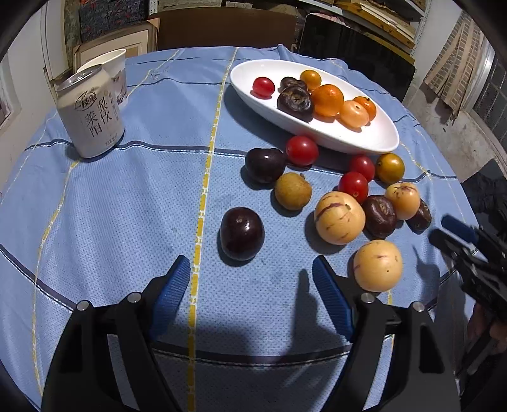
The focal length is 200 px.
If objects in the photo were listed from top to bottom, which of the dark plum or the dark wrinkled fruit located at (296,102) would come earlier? the dark wrinkled fruit
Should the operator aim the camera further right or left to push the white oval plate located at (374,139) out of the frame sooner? left
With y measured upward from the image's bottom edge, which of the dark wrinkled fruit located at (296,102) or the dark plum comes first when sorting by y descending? the dark wrinkled fruit
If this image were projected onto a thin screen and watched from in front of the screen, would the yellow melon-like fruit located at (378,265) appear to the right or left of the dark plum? right
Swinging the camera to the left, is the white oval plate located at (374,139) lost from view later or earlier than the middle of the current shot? earlier
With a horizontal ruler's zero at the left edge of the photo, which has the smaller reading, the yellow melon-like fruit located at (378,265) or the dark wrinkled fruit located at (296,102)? the dark wrinkled fruit
